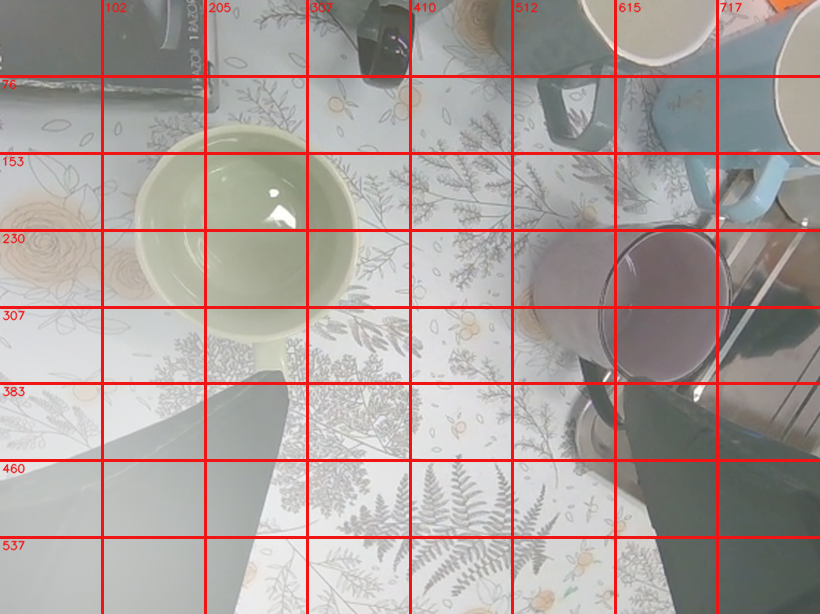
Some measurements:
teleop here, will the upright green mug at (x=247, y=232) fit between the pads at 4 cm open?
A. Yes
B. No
B.
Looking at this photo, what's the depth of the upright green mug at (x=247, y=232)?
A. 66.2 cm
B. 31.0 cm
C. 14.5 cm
B.
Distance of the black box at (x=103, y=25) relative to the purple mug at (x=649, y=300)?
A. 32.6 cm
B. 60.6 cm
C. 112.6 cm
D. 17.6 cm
A.
